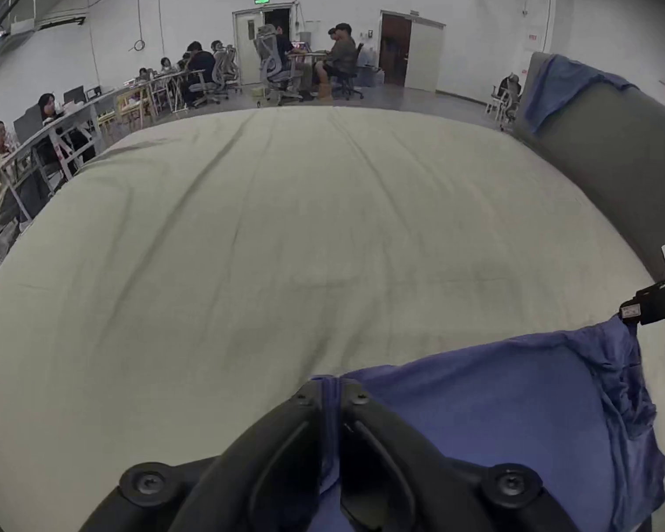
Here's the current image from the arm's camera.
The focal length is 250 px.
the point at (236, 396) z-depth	19.7 cm.
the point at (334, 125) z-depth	70.4 cm.
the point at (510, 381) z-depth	16.7 cm.
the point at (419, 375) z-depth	17.2 cm.
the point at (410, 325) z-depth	25.6 cm.
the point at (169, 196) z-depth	41.3 cm.
